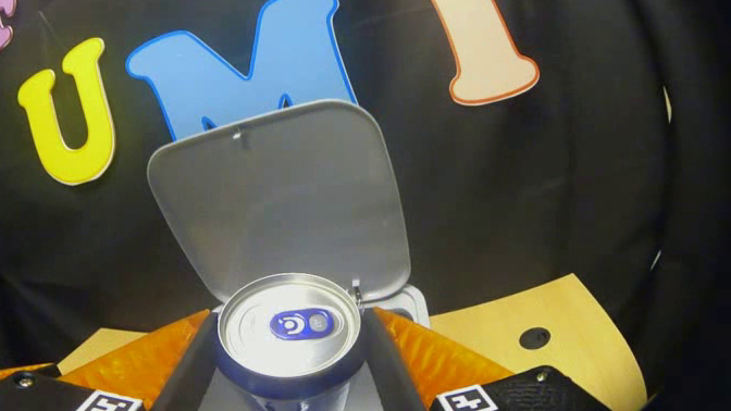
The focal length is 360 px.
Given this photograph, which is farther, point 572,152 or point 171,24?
point 572,152

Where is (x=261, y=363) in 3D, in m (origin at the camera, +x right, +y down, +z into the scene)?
(-0.038, 0.074, 0.125)

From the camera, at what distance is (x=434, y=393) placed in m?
0.095

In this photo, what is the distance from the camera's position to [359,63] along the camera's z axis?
21.09 inches

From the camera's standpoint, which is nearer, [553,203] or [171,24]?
[171,24]

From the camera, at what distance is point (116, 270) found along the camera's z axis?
67.5cm

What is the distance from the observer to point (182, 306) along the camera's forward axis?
723mm

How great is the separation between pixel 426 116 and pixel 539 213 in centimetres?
34.4

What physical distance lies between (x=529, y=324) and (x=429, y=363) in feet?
2.166

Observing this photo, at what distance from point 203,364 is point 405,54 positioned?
57.0 centimetres

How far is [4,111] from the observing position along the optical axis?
49.0 cm

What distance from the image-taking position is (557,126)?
620 mm

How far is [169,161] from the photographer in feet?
0.876

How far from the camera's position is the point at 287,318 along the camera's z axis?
0.470 feet

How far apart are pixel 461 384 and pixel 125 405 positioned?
10.0 centimetres

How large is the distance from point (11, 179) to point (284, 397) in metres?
0.969

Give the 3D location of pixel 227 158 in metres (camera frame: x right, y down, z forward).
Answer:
(-0.112, -0.043, 0.269)

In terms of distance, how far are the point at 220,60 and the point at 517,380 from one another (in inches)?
24.05

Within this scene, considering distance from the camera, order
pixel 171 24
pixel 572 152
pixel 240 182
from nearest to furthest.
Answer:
pixel 240 182 → pixel 171 24 → pixel 572 152

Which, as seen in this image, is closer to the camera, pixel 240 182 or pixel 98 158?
pixel 240 182

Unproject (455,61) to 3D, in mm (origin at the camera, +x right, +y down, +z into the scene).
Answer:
(168, -275, 554)

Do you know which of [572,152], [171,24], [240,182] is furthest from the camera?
[572,152]

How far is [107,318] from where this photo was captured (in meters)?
0.736
